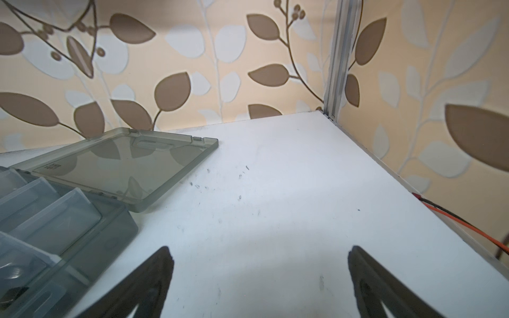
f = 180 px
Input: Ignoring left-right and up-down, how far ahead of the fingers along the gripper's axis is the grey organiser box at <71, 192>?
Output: 11.4cm
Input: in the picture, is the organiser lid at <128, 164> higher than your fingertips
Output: yes
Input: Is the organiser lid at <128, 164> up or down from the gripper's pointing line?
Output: down
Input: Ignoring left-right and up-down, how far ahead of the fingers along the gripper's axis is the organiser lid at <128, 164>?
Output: 23.8cm
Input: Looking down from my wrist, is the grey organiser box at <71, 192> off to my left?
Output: yes
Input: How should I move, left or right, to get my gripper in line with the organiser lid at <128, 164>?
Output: left
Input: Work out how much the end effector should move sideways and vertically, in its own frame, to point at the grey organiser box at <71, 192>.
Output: left by 22.7cm and down by 4.8cm
